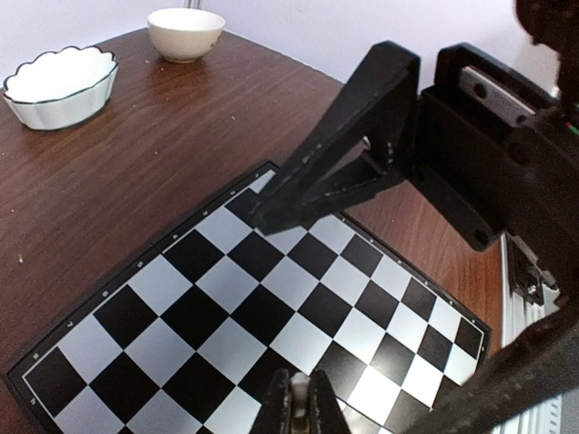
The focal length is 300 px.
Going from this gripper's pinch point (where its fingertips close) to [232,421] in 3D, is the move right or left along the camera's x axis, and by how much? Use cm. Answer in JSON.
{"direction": "left", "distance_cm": 3.8}

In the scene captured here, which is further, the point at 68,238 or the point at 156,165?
the point at 156,165

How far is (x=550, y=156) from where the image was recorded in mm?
61

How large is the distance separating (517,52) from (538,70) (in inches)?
2.01

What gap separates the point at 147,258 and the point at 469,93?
0.668 feet

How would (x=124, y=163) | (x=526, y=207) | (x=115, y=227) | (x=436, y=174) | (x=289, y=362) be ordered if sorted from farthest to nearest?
(x=124, y=163) → (x=115, y=227) → (x=289, y=362) → (x=436, y=174) → (x=526, y=207)

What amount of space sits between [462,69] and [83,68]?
41.3 centimetres

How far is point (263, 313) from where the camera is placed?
0.634ft

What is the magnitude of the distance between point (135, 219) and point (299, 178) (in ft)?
0.594

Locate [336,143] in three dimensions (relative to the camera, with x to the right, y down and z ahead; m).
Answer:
(0.012, -0.026, 0.093)

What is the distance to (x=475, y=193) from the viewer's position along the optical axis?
10.7 cm

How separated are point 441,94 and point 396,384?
0.185 m

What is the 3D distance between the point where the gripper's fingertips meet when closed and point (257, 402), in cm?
8.6

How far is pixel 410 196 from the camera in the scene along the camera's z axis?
0.350 m

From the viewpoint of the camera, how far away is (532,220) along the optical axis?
0.085 metres

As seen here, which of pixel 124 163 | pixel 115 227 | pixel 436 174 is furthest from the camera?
pixel 124 163

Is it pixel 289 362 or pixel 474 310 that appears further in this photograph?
pixel 474 310

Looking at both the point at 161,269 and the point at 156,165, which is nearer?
the point at 161,269

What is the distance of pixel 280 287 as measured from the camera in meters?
0.209

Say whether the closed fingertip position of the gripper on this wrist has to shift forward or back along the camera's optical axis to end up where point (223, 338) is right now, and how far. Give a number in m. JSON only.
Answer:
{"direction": "forward", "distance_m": 0.082}

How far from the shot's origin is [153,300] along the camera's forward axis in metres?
0.174

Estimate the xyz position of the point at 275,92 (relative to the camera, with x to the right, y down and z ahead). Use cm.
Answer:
(-3.2, -18.8, 40.2)

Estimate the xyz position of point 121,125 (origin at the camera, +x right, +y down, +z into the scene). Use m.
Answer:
(-0.188, -0.108, 0.277)

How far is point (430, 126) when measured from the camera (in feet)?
0.367

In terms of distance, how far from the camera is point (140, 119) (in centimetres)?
29.0

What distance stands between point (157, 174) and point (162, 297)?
0.411 feet

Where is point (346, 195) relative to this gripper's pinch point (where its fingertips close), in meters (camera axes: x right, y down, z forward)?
(0.018, -0.065, 0.029)
